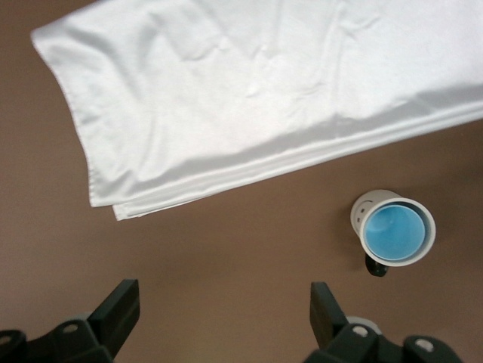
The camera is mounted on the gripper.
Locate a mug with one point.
column 365, row 208
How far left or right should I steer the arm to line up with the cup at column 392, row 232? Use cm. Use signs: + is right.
23.5
